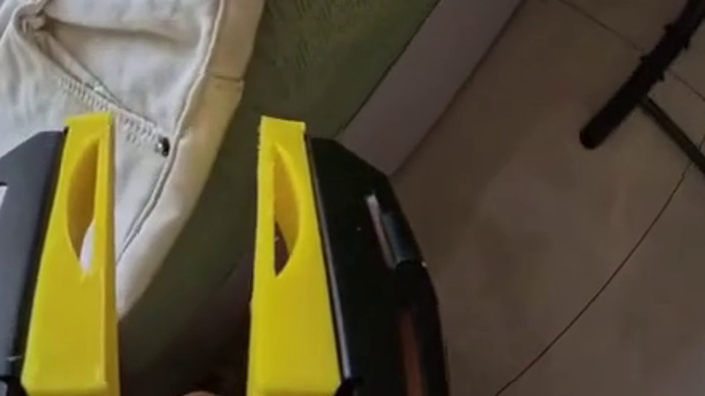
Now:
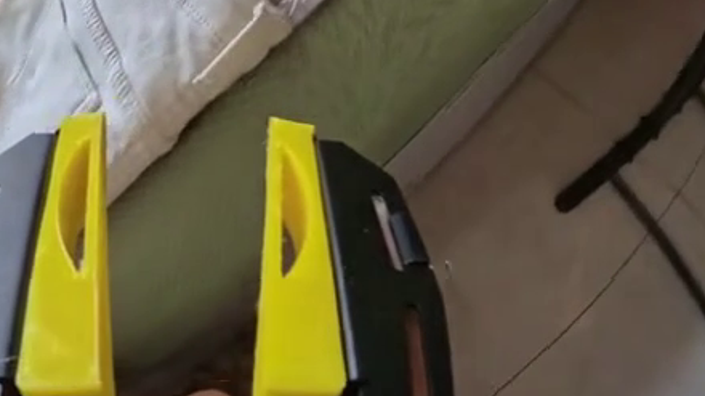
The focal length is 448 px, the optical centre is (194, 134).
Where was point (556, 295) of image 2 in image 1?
[593, 243]
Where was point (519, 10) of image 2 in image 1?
out of view
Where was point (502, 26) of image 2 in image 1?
out of view
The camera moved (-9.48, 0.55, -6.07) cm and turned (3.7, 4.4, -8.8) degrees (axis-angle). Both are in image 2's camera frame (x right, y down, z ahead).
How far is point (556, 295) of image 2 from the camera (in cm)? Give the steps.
Match in image 1: (593, 243)
Lens distortion: too large to triangulate
Estimated depth ≈ 56.8 cm
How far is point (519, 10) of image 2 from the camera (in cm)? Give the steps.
Match in image 1: out of view, so can't triangulate
Estimated depth ≈ 31.2 cm
